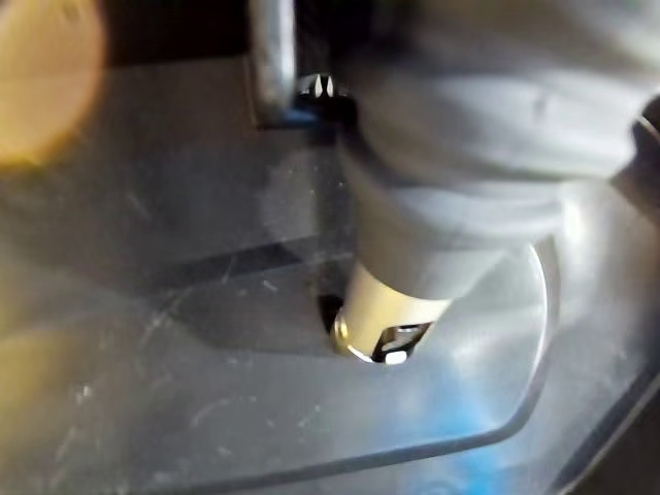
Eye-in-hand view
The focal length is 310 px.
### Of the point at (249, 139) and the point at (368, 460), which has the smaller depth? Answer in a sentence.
The point at (249, 139) is closest.

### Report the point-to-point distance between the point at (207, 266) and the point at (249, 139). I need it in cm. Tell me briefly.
Somewhere around 5.6 cm.

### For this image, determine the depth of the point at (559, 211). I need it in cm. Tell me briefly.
5.6 cm from the camera.

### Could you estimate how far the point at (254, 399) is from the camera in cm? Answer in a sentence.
It's about 13.2 cm away.

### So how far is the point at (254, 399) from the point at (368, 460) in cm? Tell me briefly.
Roughly 5.7 cm in a straight line.

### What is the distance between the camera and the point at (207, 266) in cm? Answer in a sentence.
Its depth is about 13.2 cm.

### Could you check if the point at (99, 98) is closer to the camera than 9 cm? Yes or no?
no

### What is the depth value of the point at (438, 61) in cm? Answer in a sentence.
It's 7.2 cm away.

